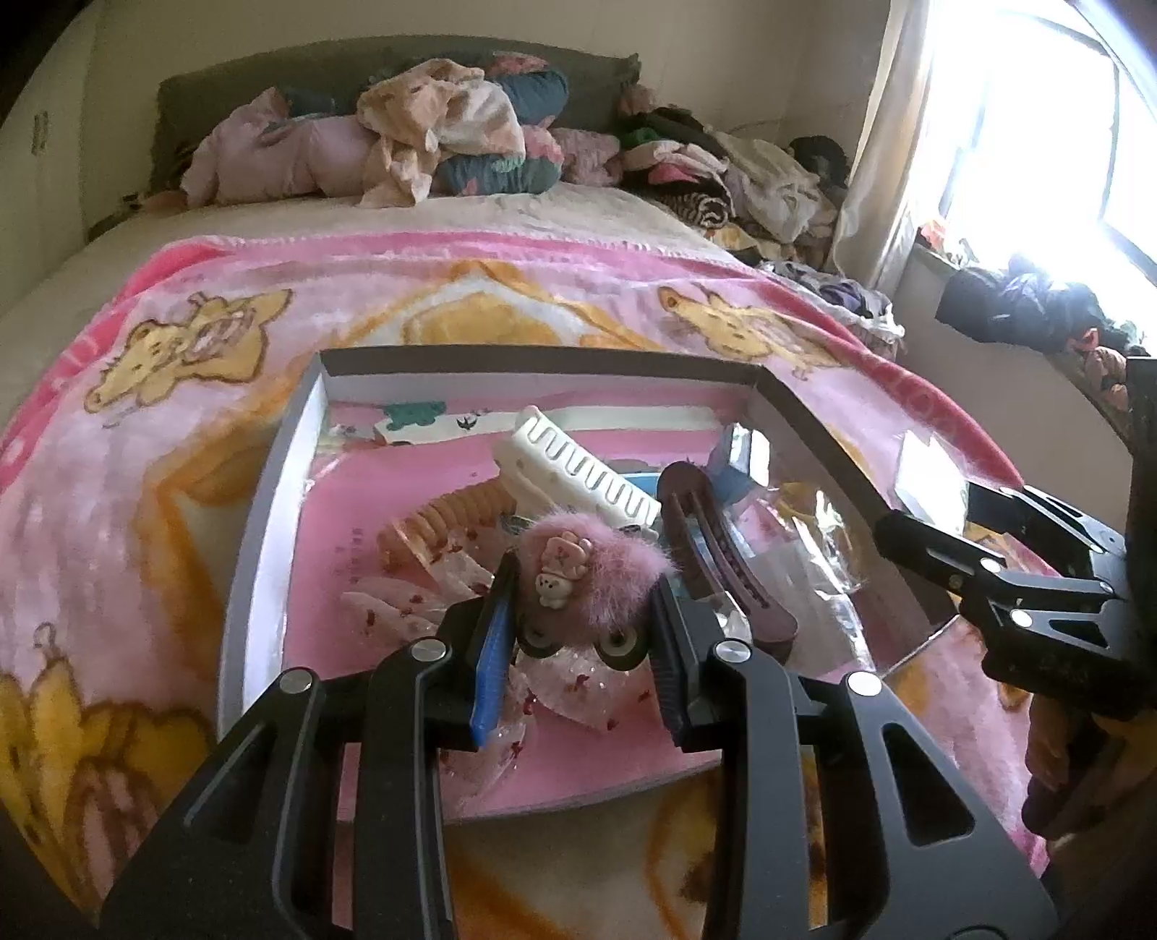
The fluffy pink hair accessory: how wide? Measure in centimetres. 3.3 cm wide.
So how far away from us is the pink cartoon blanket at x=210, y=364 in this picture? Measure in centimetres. Depth: 24.5 cm.
